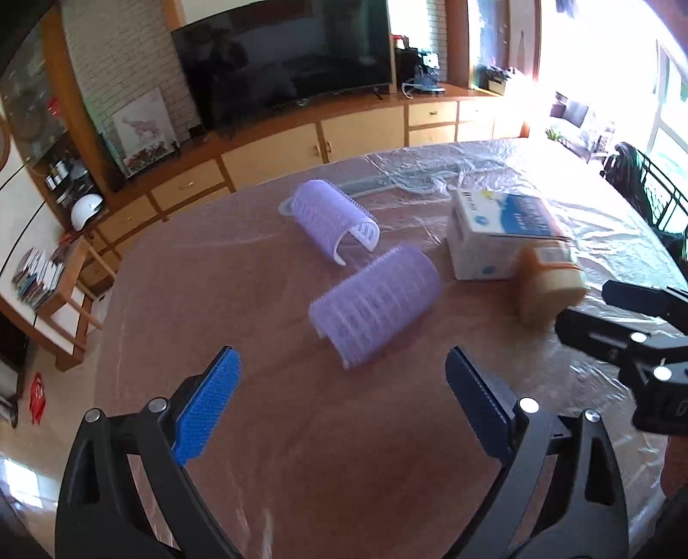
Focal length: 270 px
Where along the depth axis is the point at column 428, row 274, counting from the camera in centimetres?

14.3

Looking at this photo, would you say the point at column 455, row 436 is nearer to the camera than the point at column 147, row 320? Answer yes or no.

yes

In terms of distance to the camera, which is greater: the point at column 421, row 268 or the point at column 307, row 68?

point at column 307, row 68

